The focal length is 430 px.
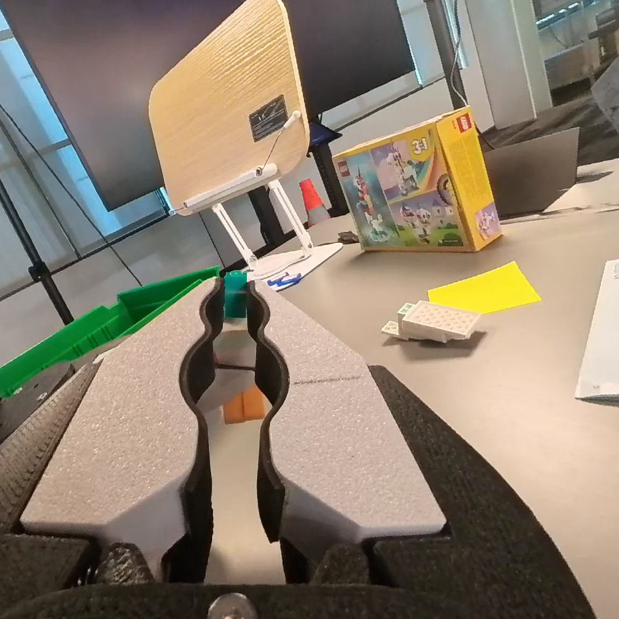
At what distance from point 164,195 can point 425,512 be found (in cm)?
328.0

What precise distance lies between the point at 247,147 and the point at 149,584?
2.203 feet

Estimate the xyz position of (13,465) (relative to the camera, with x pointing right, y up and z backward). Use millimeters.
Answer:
(-51, -27, -65)

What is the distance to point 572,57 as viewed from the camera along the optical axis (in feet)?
16.813

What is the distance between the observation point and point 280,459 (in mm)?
74

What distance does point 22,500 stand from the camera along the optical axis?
0.197 feet

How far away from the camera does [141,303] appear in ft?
1.796

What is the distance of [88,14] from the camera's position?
4.489 feet

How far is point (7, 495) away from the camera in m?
0.060

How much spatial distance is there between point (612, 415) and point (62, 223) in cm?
302.5

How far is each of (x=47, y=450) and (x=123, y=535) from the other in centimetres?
2.2

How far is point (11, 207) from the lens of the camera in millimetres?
840

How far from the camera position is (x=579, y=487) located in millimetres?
211

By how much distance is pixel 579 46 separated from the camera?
16.621 feet

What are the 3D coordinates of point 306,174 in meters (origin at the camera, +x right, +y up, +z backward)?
(-0.078, 1.087, -3.614)

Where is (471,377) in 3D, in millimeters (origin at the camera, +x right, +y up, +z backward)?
(102, -46, -309)
